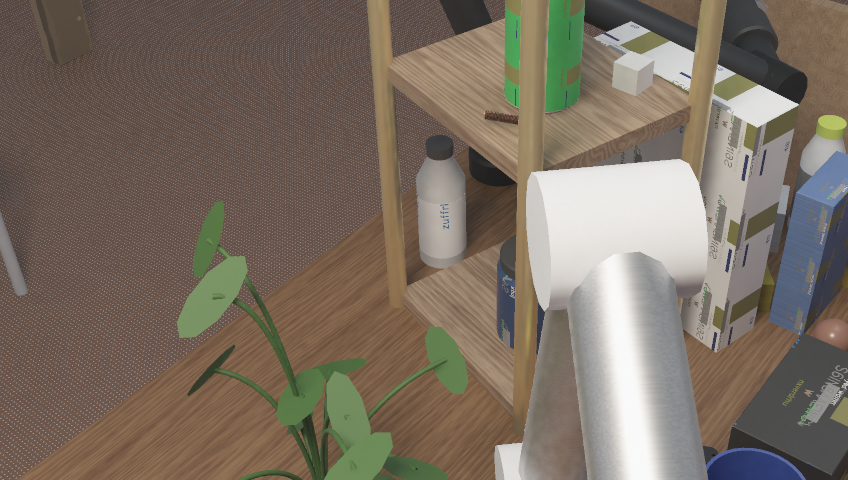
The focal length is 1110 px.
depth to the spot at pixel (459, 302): 119.7 cm.
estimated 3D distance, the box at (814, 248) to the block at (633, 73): 28.6 cm.
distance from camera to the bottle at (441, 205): 121.2 cm.
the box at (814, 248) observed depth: 109.3 cm.
